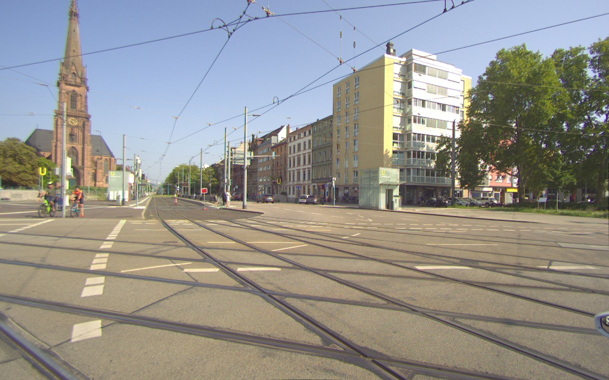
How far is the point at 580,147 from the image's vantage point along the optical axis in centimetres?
4191

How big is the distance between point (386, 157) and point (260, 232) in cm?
4147

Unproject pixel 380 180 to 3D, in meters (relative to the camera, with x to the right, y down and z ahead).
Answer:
(7.63, -1.15, 32.50)

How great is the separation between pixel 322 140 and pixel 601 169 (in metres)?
44.1

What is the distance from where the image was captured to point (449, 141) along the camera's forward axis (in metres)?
43.7

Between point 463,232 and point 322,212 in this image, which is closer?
point 463,232

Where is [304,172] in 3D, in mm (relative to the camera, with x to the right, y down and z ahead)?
(-698, -4461, 74044)

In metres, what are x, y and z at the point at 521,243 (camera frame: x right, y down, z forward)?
(6.39, 1.48, 9.28)

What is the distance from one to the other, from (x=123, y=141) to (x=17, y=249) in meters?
29.3

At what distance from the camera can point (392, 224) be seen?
14.9 metres

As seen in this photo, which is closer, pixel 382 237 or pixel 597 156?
pixel 382 237

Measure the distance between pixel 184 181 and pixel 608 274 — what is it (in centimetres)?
7888

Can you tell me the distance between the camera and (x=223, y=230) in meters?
11.9

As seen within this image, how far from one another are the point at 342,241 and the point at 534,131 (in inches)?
1673

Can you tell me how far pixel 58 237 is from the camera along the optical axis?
31.1ft

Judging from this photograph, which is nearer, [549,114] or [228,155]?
[228,155]

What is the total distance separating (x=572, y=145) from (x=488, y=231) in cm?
3454

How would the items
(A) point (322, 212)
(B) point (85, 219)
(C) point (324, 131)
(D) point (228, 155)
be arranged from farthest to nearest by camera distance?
1. (C) point (324, 131)
2. (D) point (228, 155)
3. (A) point (322, 212)
4. (B) point (85, 219)

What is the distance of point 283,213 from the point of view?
21194mm

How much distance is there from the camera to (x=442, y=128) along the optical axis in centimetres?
5332

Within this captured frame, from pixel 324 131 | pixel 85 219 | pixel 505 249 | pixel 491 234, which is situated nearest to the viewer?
pixel 505 249

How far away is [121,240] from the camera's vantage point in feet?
29.9

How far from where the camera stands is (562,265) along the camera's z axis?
662 cm
